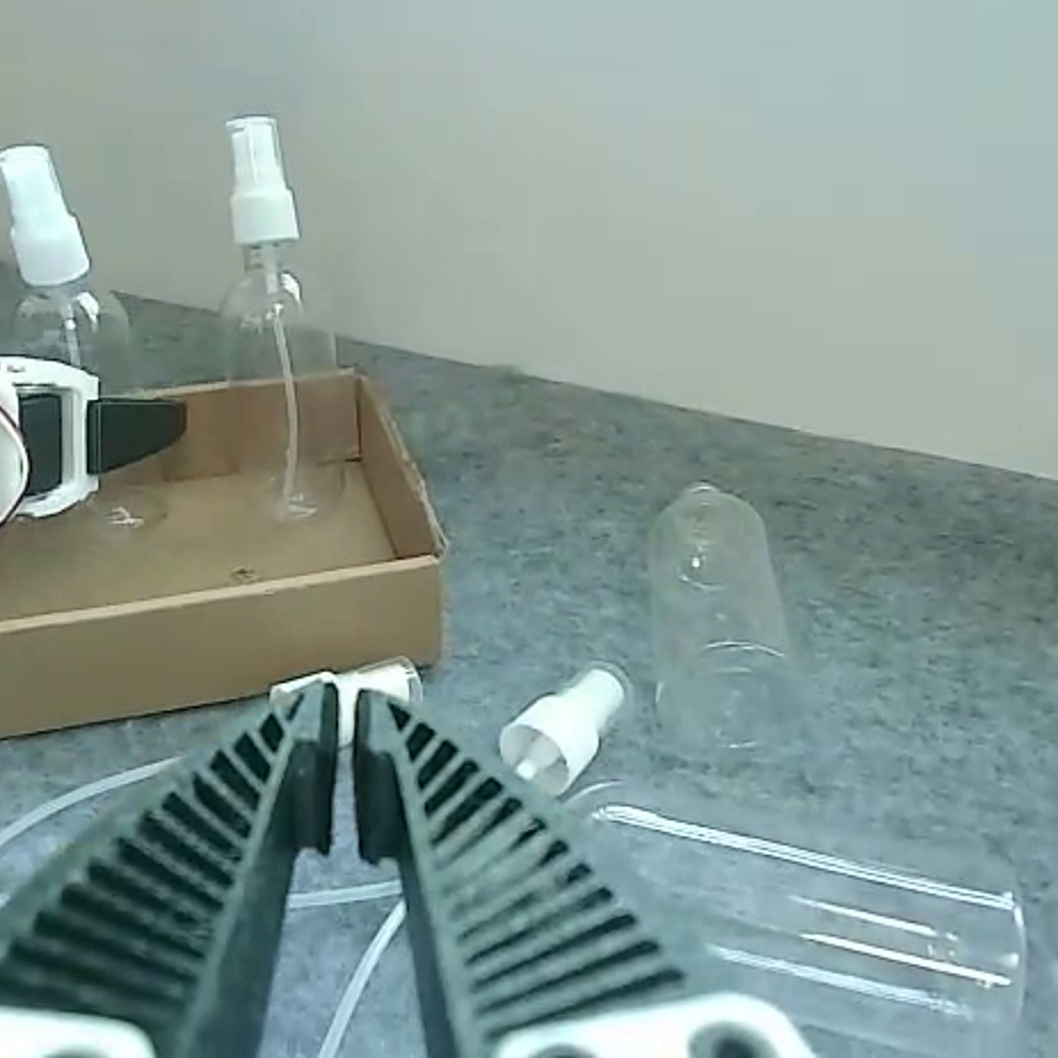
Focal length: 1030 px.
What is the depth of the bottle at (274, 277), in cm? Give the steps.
Actual size ≈ 14.7 cm
Opposite edges: (257, 118), (300, 520)
Size in pixels = √((300 - 257)² + (520 - 118)²) = 404 px
Depth = focal length × actual size / size in pixels = 1030 × 14.7 / 404 = 37.5 cm
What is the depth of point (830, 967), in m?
0.234
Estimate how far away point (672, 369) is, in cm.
47.3
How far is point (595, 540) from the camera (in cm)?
38.6
